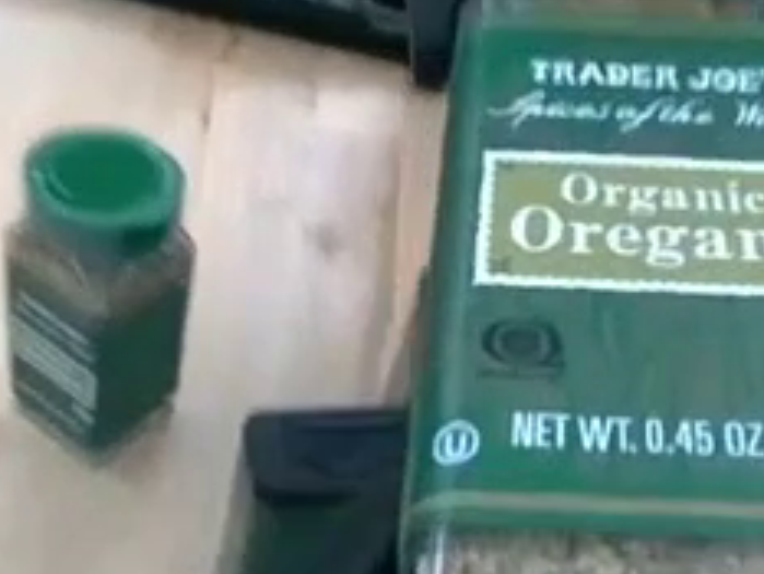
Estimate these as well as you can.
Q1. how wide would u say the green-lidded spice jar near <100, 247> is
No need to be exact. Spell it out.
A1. five centimetres

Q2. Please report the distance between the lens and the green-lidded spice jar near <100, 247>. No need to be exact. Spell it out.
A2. thirty centimetres

